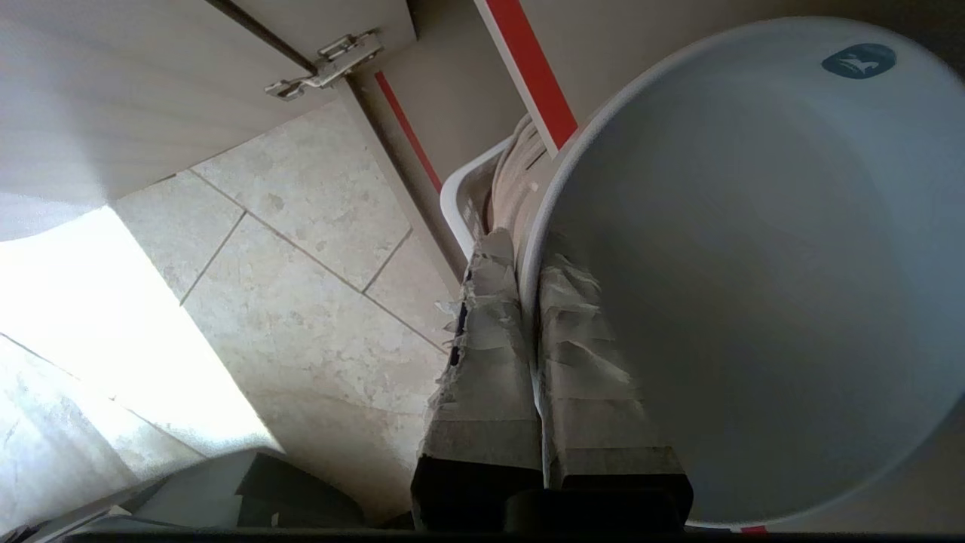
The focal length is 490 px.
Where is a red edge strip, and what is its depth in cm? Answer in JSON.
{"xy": [380, 76], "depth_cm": 55.0}
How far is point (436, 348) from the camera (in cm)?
70.2
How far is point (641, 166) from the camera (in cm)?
15.9
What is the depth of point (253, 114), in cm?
48.4
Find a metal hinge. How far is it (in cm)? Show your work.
Pixel: (353, 50)
Opposite edges: (276, 96), (376, 35)
Span in the image = √((376 − 276)² + (96 − 35)²) = 117 px
Physical span ≈ 11.1 cm
Distance = focal length × physical span / span in the image = 490 × 11.1 / 117 = 46.5 cm
